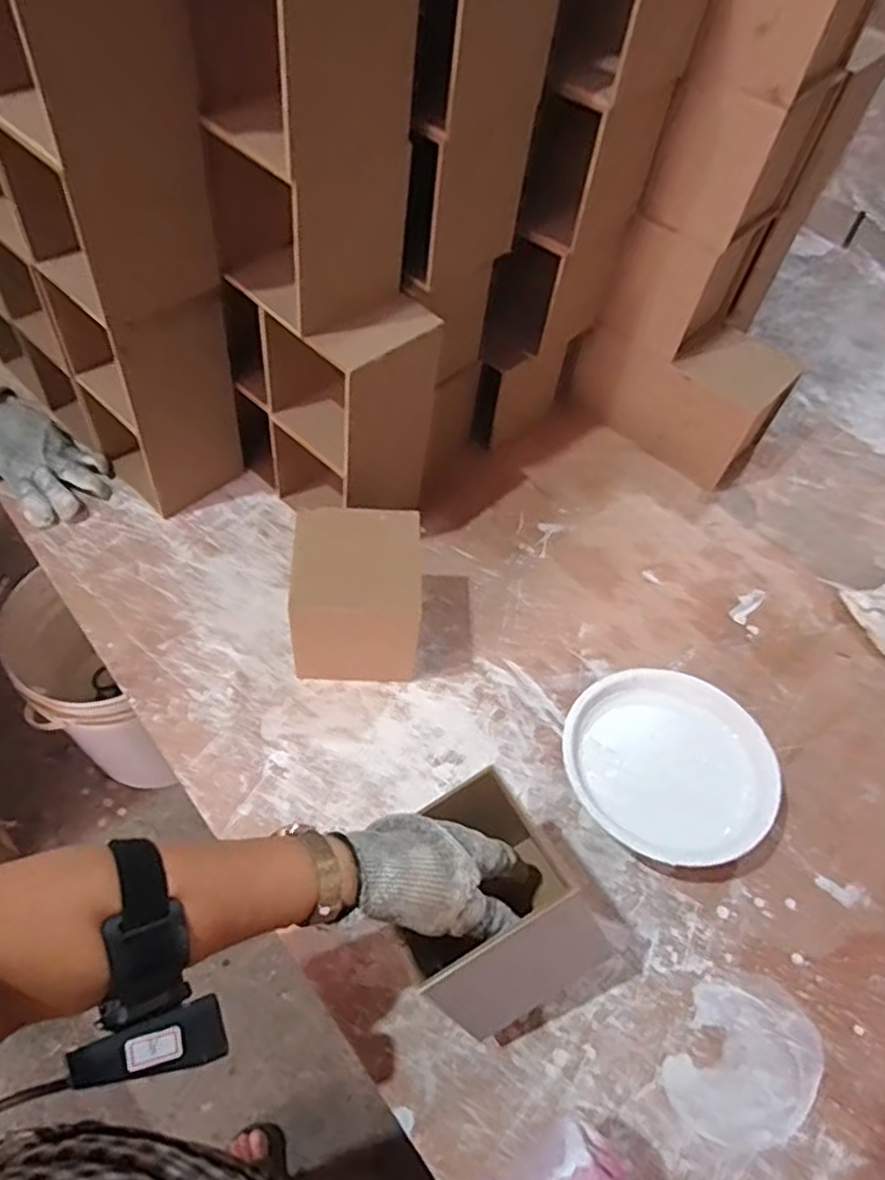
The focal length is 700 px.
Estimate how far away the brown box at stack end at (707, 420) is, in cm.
79.5
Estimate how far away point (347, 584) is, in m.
0.570
